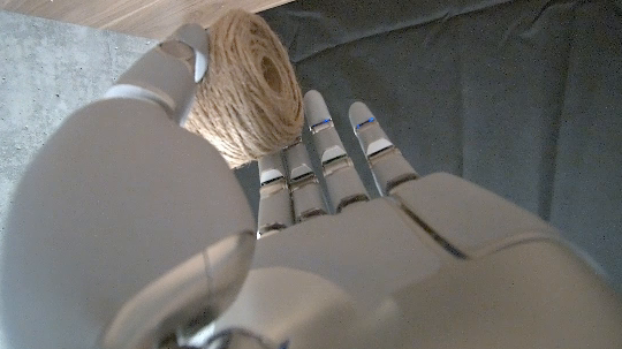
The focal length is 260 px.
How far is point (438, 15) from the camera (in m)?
0.36
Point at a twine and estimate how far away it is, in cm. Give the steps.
Position in the image: (245, 115)
Opposite edges: (203, 80), (302, 106)
Size in the image = √((302 − 203)² + (106 − 80)²) = 102 px
Real size ≈ 4.8 cm
Depth = focal length × real size ÷ size in the image = 260 × 4.8 ÷ 102 = 12.2 cm
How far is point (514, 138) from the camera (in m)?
0.33
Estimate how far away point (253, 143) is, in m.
0.12
